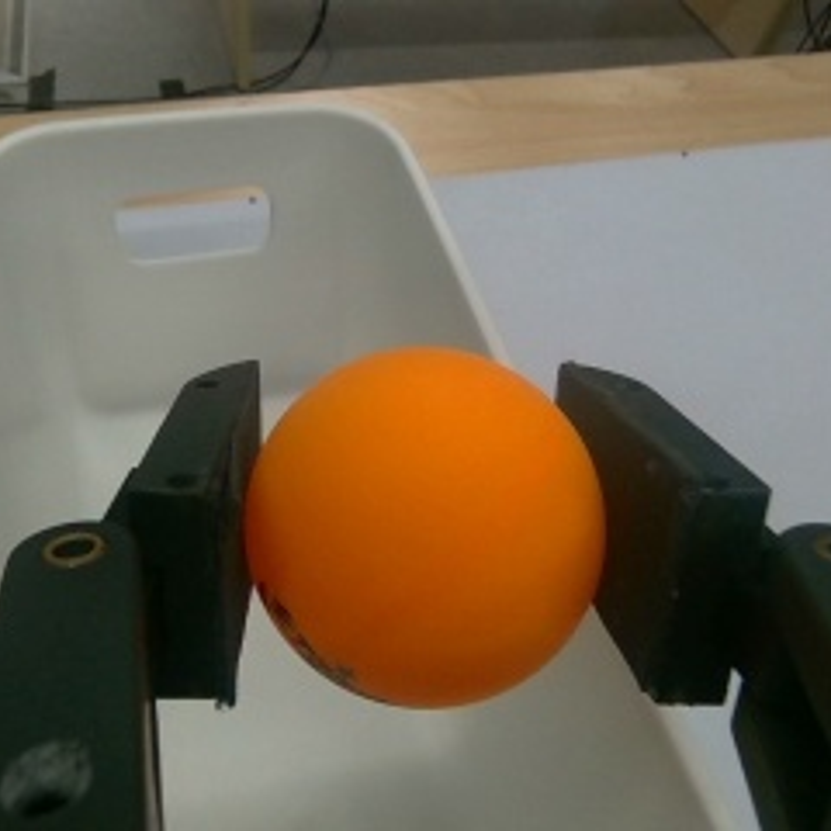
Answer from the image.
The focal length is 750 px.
In a horizontally flipped, selfie-style version of this photo, is the white bin at pixel (x=53, y=327) on the right or left? right
Of the right or left border of the picture, which does the white bin at pixel (x=53, y=327) sit away from? right
